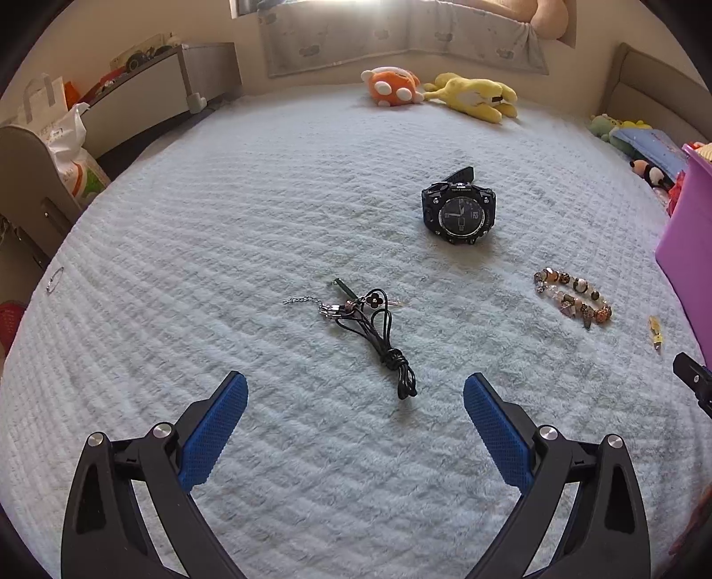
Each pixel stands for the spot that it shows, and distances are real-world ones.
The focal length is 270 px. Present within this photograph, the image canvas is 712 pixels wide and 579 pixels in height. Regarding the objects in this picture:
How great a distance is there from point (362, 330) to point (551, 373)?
5.09 inches

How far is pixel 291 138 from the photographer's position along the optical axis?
0.391 metres

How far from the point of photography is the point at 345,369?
0.154 m

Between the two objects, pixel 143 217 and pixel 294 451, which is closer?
pixel 294 451

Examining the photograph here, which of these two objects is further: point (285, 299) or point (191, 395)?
point (285, 299)

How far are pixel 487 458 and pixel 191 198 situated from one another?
0.399 metres

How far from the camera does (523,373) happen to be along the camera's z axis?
14.3cm

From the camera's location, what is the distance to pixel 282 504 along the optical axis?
0.347ft

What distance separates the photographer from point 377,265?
8.00 inches

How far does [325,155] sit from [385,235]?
18.8 centimetres

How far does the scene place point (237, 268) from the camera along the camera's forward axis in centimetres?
20.8

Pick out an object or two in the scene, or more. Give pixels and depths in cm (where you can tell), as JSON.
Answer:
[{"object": "bed cover", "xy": [267, 201], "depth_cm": 26.7}, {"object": "cord necklace", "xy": [370, 321]}]

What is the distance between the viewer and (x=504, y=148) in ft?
1.197

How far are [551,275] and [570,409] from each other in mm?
114

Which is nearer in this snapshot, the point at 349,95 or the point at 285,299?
the point at 285,299

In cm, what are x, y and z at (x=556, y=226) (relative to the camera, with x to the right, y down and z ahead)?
(22.1, -8.0, 23.5)

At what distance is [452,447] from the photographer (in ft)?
0.399

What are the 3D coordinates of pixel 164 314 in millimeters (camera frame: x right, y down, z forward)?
(-156, 13, 182)
